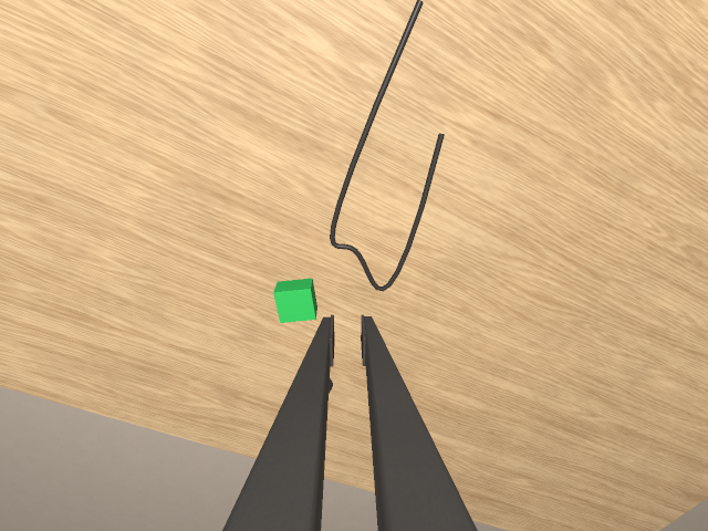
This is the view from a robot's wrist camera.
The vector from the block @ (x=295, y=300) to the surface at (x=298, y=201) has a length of 0.115 m.
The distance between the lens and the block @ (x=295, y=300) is 0.401 m.
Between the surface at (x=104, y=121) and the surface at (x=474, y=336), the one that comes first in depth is the surface at (x=104, y=121).
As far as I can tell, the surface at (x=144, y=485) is 1.861 m from the camera.
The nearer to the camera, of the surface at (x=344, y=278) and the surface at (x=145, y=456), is the surface at (x=344, y=278).
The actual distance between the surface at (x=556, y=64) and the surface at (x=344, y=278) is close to 0.313 m.
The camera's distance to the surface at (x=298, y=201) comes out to 0.380 m.
